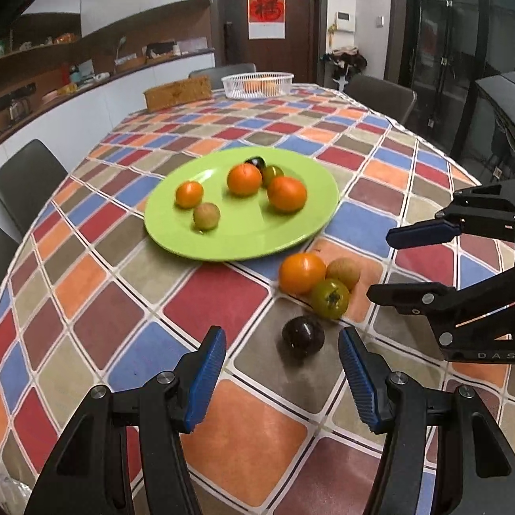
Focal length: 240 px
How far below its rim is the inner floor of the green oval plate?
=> 1.6 cm
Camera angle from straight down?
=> 42 deg
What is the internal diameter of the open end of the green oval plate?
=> 19.8 cm
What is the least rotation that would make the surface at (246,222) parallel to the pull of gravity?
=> 89 deg
